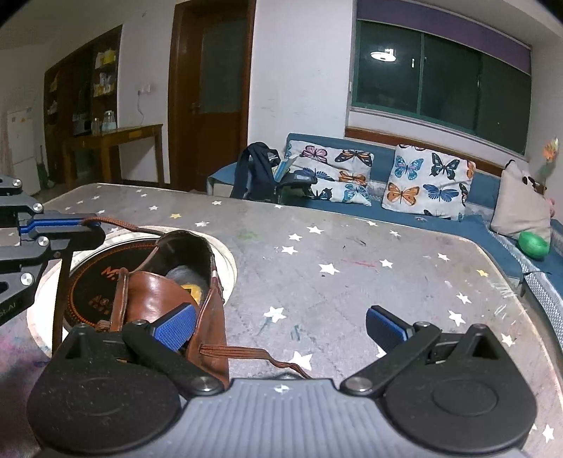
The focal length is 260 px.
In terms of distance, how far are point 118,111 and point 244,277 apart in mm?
3044

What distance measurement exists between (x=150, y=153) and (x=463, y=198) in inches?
111.38

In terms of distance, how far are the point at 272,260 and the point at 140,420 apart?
0.339 m

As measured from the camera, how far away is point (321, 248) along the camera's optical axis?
41.5cm

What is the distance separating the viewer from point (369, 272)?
0.361m

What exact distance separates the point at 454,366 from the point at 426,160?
5.952ft

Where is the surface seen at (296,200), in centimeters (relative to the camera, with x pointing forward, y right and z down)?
(151.4, 8.8, -24.8)

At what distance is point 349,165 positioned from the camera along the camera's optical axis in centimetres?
165.5

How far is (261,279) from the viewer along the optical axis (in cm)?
33.2

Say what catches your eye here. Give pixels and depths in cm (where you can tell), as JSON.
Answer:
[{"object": "brown leather shoe", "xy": [169, 299], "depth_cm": 17.0}, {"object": "lace", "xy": [120, 223]}, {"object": "green ball", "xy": [533, 245]}, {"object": "round black hotplate", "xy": [88, 282], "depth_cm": 29.4}, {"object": "star-patterned table", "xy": [352, 282], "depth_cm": 33.8}, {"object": "blue sofa", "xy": [404, 218]}]

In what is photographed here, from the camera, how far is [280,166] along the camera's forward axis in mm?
1288

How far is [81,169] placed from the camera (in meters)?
2.799

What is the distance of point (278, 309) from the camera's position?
0.284m

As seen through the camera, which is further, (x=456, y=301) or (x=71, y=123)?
(x=71, y=123)

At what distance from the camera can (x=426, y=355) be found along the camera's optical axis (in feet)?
0.232

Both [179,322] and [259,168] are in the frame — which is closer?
[179,322]

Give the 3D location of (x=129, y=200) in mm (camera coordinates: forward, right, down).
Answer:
(571, -381, -107)

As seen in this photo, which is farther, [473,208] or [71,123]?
[71,123]
